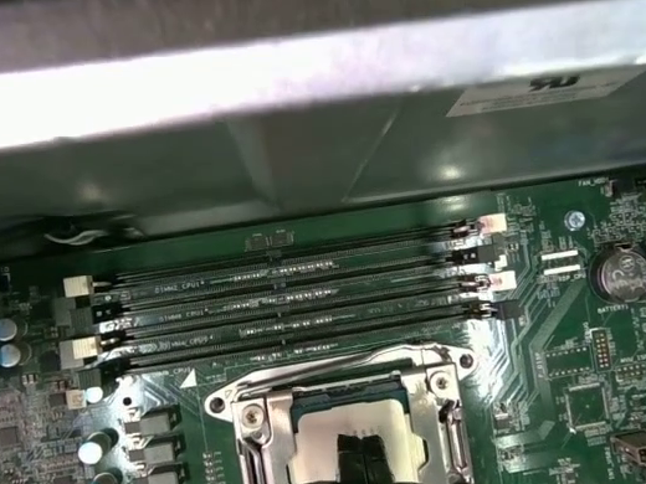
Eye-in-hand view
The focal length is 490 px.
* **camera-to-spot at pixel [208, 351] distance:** 17.9 cm
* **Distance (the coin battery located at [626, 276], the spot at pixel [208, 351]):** 16.1 cm
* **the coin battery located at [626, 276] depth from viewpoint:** 18.4 cm
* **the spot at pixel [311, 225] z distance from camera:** 18.4 cm
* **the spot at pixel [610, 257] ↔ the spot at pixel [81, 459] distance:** 21.0 cm
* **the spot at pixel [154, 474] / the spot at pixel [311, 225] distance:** 10.4 cm
